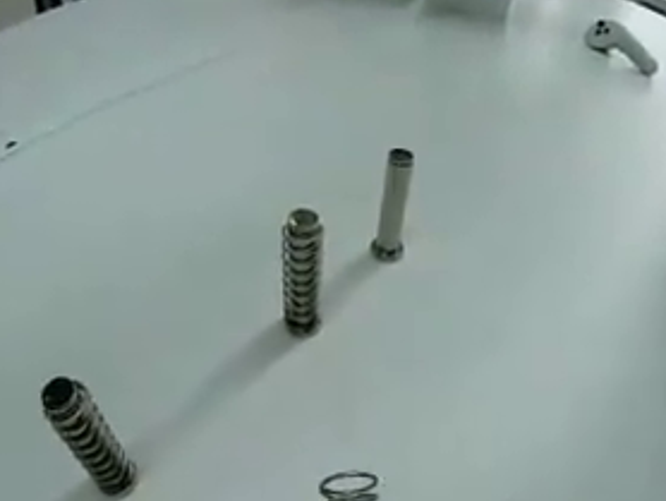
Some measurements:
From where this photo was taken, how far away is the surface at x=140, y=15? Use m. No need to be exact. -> 0.68
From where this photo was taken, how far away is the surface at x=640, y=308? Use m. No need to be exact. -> 0.25
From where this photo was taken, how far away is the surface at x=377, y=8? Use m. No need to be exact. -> 0.69
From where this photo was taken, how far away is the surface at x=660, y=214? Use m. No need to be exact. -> 0.32
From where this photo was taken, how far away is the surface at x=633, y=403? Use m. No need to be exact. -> 0.20
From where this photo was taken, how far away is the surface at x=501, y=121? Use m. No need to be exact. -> 0.41
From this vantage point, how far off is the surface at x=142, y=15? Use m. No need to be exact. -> 0.68
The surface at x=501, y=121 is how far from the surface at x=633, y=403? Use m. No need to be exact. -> 0.28
